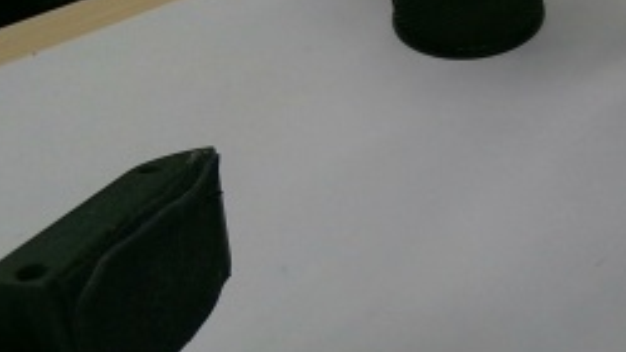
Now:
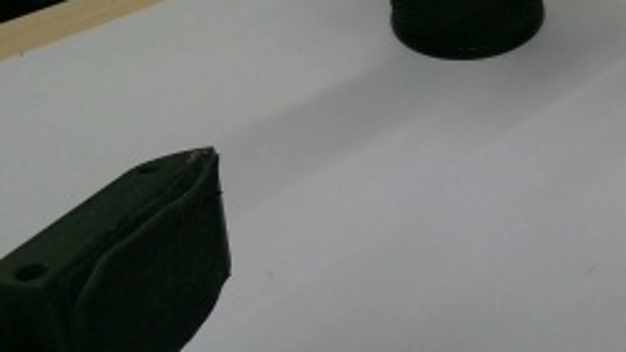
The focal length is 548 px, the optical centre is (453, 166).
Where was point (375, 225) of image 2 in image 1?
[377, 222]
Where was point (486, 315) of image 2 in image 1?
[486, 311]
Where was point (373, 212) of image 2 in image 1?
[375, 210]
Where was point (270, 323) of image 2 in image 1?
[273, 319]
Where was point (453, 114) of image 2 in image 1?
[455, 113]
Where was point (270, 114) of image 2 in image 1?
[273, 114]
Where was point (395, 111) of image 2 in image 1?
[397, 111]
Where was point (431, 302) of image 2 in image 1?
[432, 299]
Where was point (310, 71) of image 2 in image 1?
[313, 71]
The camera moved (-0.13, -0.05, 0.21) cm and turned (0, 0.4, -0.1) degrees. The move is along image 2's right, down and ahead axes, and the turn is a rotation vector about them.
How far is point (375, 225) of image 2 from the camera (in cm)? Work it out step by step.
Match in image 1: (377, 222)
Lens distortion: small
Corrected for the turn = (377, 222) rotated by (0, -0.4, 0.1) degrees = (373, 222)
Shift in y = 222 - 225 = -3 px, too small to triangulate
Depth ≈ 20.5 cm
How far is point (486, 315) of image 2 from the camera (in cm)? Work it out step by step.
Match in image 1: (486, 311)
Lens distortion: small
Corrected for the turn = (486, 311) rotated by (0, -0.4, 0.1) degrees = (482, 311)
Shift in x = 482 - 486 = -4 px, too small to triangulate
Depth ≈ 17.7 cm
